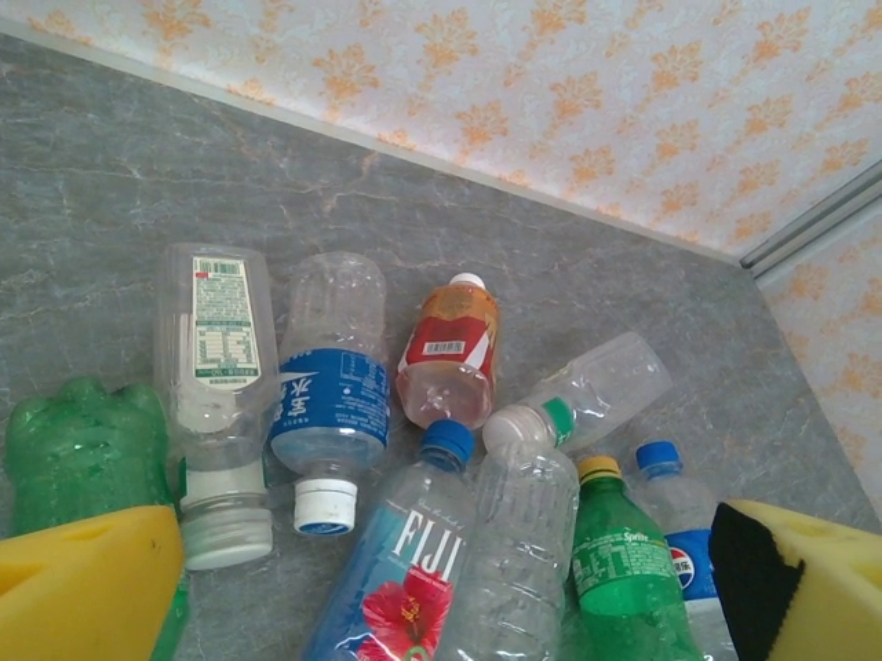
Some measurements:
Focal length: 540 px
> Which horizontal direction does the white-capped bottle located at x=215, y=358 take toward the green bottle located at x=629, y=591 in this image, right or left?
right
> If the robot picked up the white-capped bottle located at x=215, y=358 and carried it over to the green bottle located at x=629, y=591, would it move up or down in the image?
down
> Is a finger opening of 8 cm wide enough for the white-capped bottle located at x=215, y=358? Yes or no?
yes
